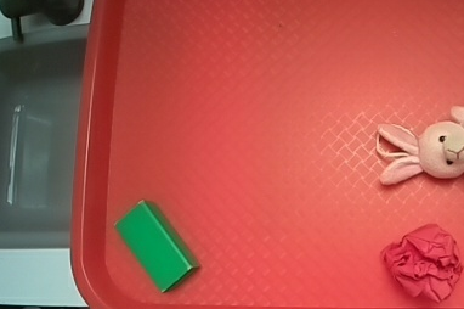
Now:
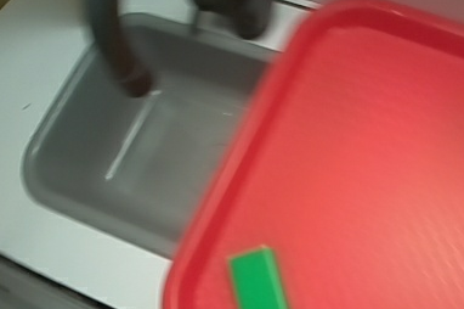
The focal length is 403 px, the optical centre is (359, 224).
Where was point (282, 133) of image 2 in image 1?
[123, 96]
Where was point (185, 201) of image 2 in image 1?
[67, 191]
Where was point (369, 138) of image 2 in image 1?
[200, 68]
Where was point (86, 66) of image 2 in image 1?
out of view
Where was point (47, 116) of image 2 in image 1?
out of view
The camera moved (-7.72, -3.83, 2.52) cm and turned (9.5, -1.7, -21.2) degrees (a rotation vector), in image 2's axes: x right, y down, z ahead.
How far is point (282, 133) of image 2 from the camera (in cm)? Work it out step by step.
In image 1: (123, 96)
Lens distortion: too large to triangulate
Depth: about 29.4 cm
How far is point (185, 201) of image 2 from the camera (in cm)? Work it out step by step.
In image 1: (67, 191)
Lens distortion: too large to triangulate
Depth: about 28.8 cm
